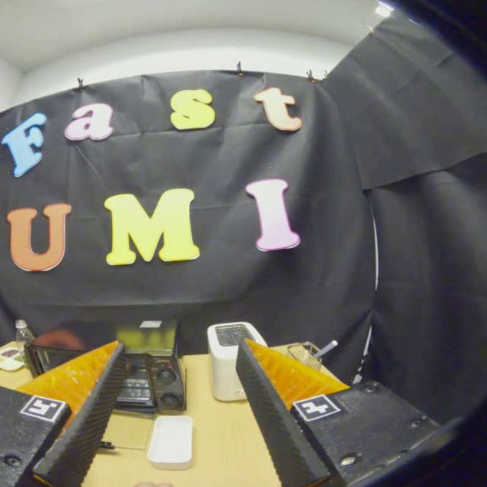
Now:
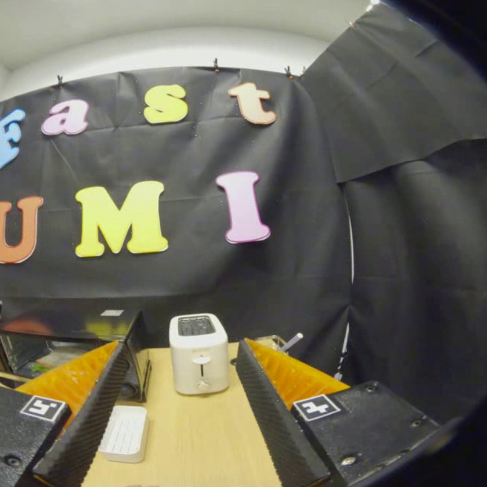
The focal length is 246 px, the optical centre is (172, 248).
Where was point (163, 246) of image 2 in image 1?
[195, 254]
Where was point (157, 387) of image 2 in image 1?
[195, 394]
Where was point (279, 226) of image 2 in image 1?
[309, 234]
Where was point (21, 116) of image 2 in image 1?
[42, 120]
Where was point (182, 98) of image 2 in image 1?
[208, 104]
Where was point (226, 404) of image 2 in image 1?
hidden
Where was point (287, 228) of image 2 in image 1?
[316, 235]
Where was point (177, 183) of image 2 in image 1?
[206, 191]
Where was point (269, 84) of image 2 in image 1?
[293, 88]
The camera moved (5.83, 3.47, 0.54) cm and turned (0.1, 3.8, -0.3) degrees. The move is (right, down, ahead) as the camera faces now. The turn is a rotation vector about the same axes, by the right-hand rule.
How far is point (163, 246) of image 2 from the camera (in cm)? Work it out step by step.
In image 1: (195, 254)
Lens distortion: small
With the camera's turn undone = (195, 254) rotated by (-0.1, -3.8, 0.3) degrees = (179, 254)
Disparity in x = 179 - 163 = 16 px
Pixels from centre = 179 - 172 = 7 px
Depth = (focal length * move right - pixels from centre * move ahead) / disparity = (246 * 5.83 - 7 * 0.54) / 16 = (1434.18 - 3.78) / 16 = 1430.4 / 16 = 89.4 cm
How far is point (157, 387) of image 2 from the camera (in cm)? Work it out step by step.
In image 1: (195, 394)
Lens distortion: too large to triangulate
Estimated depth ≈ 50.4 cm
